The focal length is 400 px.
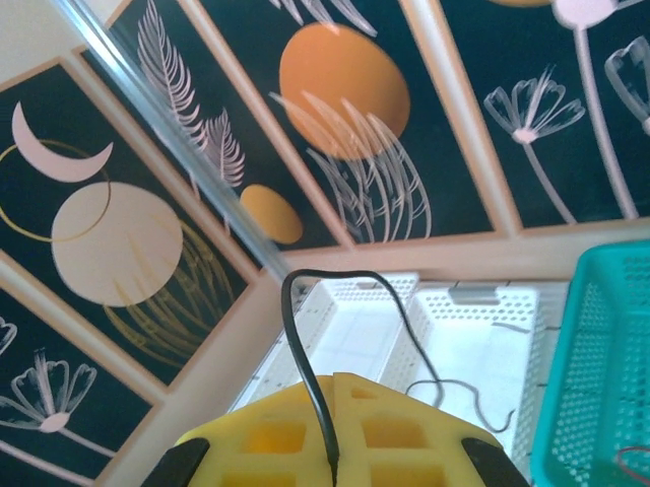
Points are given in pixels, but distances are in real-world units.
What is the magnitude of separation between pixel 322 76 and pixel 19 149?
546 millimetres

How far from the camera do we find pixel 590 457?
450 mm

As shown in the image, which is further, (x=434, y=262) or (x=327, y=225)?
(x=327, y=225)

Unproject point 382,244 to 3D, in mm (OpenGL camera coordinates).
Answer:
(121, 8, -841)

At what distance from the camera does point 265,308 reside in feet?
3.49

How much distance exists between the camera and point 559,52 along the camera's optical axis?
1.502 feet

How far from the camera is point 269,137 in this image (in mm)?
782

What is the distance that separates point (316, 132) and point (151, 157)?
1.287ft

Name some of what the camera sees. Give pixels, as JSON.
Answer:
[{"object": "black cable", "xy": [293, 336]}]

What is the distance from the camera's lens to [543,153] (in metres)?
0.55

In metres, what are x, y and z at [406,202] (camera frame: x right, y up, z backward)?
(0.149, 0.083, -0.731)

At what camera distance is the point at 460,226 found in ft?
2.33

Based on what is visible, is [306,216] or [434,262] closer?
[434,262]

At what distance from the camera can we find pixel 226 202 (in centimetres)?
98.1

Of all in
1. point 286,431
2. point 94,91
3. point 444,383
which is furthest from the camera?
point 94,91

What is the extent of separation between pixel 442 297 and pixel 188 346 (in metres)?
0.57

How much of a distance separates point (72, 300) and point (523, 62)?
2.706 feet

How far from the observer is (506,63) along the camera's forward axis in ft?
1.62
